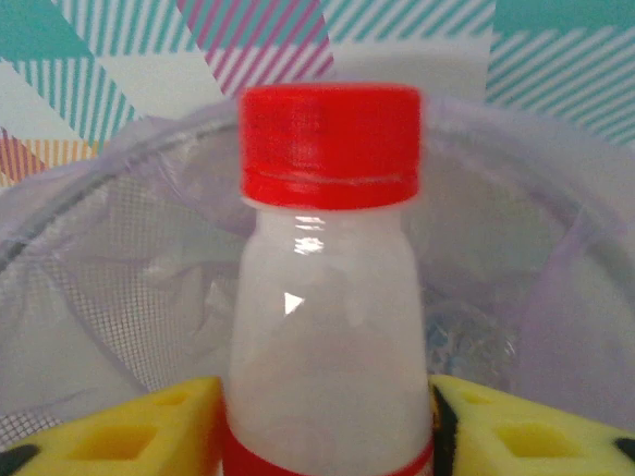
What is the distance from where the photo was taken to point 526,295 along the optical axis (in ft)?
0.442

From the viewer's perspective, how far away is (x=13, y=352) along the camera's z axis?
7.11 inches

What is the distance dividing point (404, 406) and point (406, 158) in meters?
0.046

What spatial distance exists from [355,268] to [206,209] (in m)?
0.147

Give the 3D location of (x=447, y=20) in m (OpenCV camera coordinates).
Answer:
(0.066, -0.111, 0.216)

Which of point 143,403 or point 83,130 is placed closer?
point 143,403

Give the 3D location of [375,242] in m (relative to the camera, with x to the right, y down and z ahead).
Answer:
(0.011, 0.001, 0.078)

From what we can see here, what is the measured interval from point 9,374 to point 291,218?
17.2cm

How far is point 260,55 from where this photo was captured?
263 mm

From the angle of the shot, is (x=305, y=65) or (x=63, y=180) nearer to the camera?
(x=63, y=180)

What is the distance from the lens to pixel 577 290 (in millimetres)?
117

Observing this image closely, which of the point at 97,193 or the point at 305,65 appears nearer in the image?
the point at 97,193

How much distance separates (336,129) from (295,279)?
2.7cm

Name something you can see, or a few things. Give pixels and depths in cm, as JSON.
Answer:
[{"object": "bin", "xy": [71, 246], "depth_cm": 19.3}, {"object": "red-capped bottle", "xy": [328, 322], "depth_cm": 7.6}]

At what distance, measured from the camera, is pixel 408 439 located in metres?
0.082

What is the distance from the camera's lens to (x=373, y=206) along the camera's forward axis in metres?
0.076

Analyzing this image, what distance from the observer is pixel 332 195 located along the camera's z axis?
7.4 cm

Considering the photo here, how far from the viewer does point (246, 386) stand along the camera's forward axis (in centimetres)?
8.2
